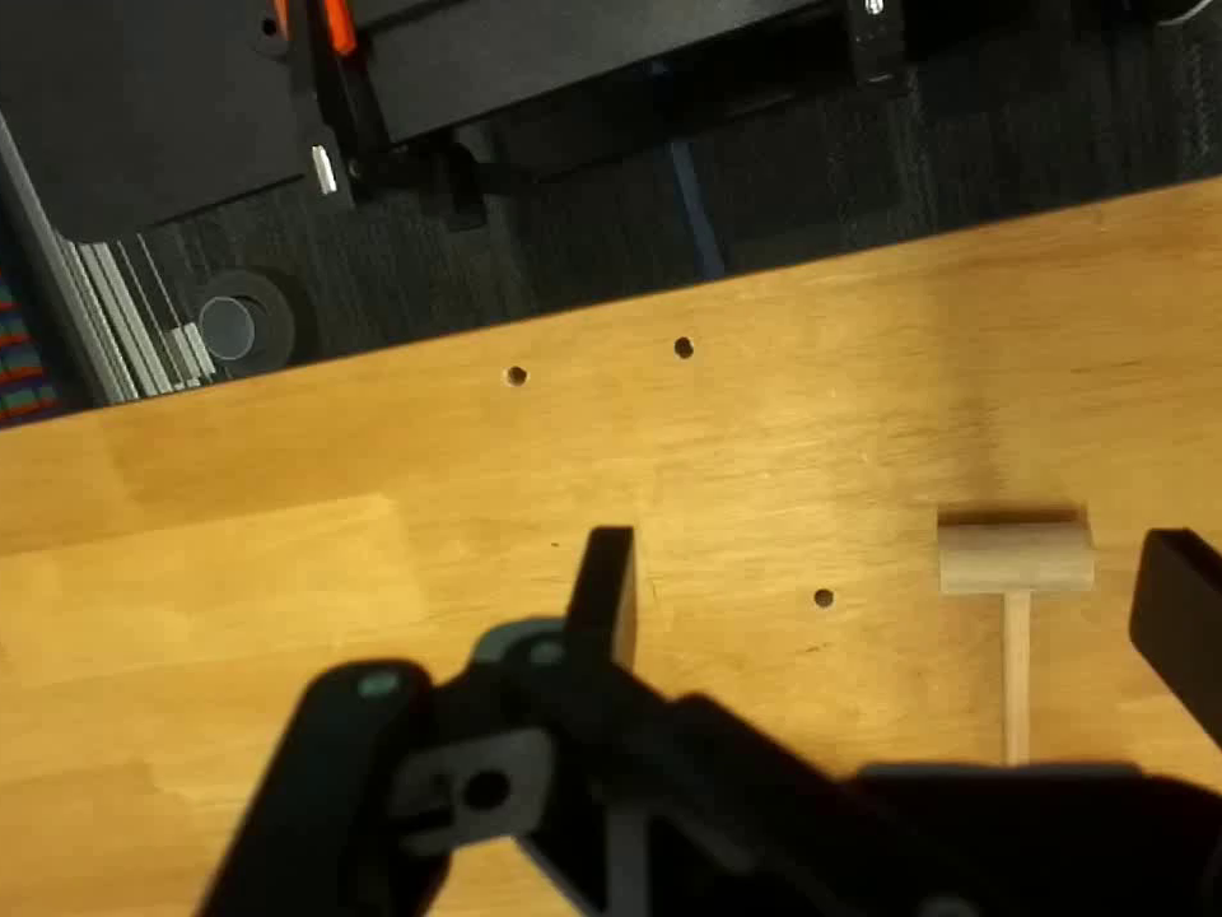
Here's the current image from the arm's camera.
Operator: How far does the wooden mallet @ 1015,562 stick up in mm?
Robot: It stands 21 mm high.
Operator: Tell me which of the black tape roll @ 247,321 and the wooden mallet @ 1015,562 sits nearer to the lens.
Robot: Should be the wooden mallet.
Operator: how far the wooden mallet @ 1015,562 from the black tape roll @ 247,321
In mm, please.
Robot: About 1188 mm.
